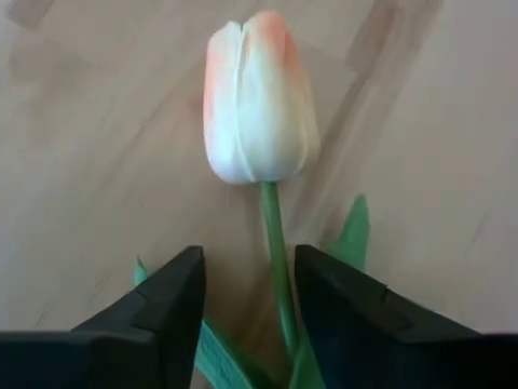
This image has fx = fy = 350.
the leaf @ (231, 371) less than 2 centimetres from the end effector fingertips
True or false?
False.
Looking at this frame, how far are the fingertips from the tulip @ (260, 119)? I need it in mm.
roughly 46 millimetres
